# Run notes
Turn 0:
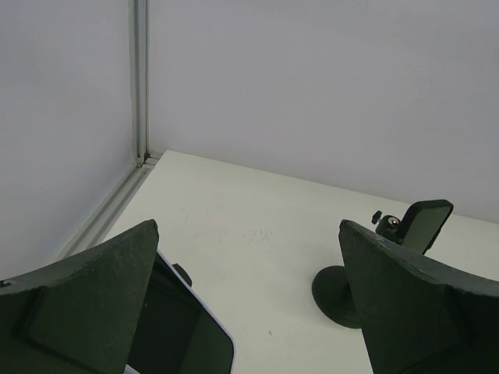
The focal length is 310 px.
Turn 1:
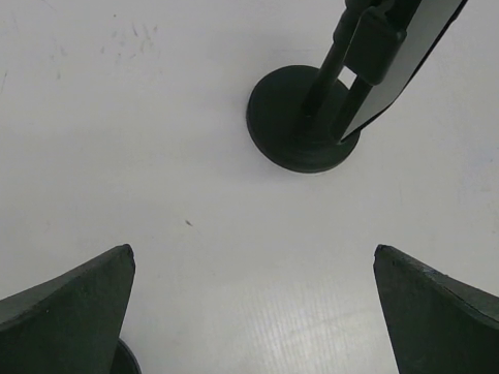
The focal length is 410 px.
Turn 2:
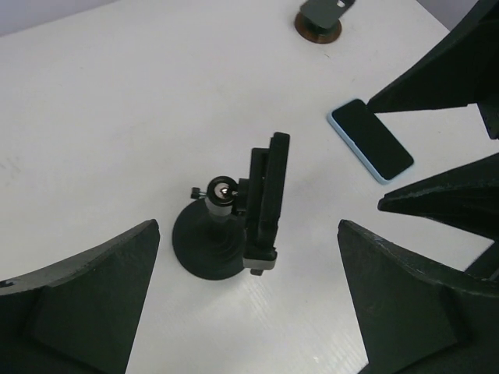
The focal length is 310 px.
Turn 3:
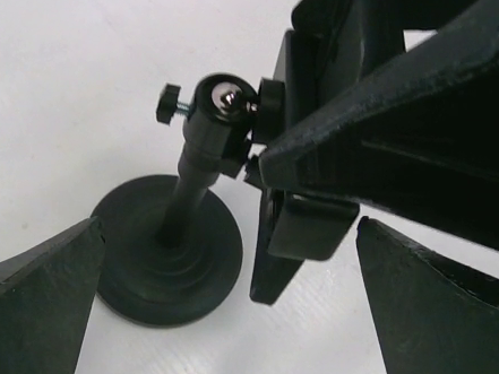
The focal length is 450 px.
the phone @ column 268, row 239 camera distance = 15.1 centimeters
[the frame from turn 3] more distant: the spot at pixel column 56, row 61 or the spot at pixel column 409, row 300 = the spot at pixel column 56, row 61
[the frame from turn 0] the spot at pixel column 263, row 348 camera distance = 40.7 centimeters
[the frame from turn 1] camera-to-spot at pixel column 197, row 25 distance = 42.0 centimeters
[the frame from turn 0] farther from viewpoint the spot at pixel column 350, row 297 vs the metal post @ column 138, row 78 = the metal post @ column 138, row 78
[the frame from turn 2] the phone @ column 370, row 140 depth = 48.5 centimeters
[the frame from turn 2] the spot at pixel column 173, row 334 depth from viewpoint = 35.4 centimeters
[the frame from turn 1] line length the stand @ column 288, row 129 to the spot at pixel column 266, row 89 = 4.8 centimeters
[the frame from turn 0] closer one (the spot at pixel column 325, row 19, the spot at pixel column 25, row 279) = the spot at pixel column 25, row 279
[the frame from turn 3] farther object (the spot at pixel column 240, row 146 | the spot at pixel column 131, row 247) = the spot at pixel column 131, row 247
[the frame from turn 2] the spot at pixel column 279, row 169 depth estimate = 20.0 centimeters
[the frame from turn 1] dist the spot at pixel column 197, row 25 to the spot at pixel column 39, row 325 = 38.6 centimeters
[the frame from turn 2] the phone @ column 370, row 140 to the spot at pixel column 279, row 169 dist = 33.9 centimeters
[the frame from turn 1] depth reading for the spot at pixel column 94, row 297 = 11.4 centimeters
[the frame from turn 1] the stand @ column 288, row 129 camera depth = 37.7 centimeters
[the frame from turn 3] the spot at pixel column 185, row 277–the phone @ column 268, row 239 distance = 16.3 centimeters
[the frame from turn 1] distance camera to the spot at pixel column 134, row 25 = 40.9 centimeters
